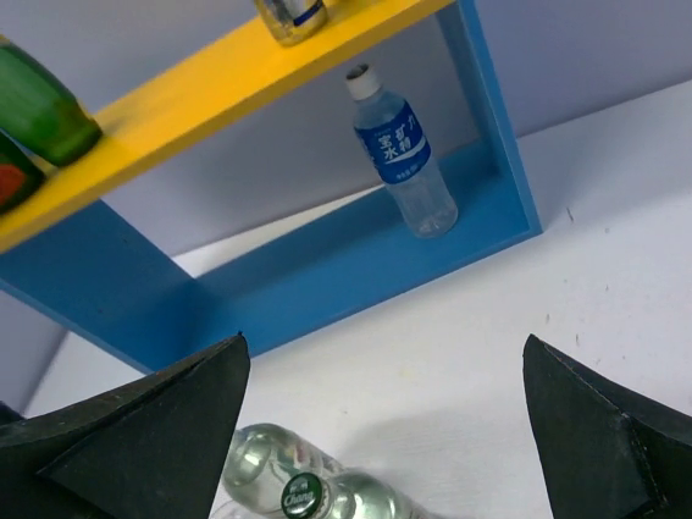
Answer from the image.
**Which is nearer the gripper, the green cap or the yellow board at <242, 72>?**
green cap

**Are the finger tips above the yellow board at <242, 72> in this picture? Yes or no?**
No

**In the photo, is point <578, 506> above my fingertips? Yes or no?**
No

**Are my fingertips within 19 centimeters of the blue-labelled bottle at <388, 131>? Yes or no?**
No

